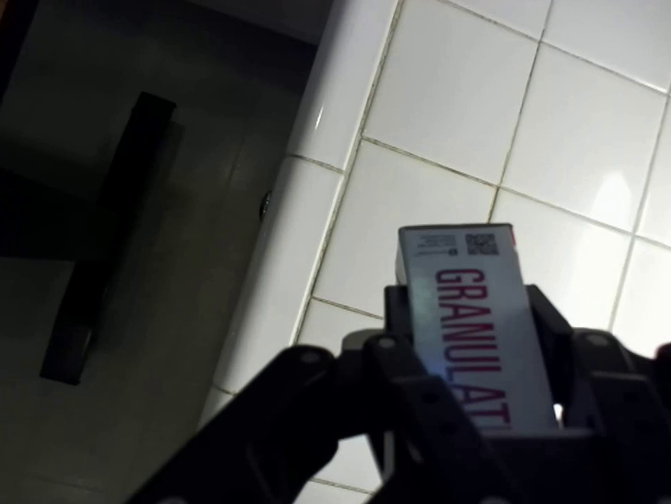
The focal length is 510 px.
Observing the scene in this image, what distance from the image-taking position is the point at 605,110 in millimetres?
355

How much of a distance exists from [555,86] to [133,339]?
3.452 feet

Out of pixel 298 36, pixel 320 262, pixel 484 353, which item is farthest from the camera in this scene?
pixel 298 36

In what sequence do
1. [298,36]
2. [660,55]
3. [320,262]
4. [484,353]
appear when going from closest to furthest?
1. [484,353]
2. [320,262]
3. [660,55]
4. [298,36]

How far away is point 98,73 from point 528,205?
1.09m

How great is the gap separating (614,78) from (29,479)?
4.260ft

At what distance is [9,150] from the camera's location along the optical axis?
1124 mm

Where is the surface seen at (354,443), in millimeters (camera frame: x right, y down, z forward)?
(12, 124, 331)

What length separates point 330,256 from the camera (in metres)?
0.33

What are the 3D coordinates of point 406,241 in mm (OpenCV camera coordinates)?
(23, -3, 164)

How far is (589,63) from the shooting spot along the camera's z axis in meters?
0.36

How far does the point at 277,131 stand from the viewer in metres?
1.20

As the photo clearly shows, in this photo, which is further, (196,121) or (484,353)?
(196,121)

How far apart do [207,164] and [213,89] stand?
0.556 ft

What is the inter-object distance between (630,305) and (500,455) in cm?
32.3

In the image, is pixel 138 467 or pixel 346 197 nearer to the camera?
pixel 346 197

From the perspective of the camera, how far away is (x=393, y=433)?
10.0 cm

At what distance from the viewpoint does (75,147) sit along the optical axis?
1.14 metres

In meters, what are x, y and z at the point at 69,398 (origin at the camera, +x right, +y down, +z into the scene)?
(-0.569, 0.315, 1.142)

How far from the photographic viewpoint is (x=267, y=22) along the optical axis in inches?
43.58

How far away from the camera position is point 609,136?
35.4cm

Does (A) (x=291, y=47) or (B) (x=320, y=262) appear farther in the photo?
(A) (x=291, y=47)
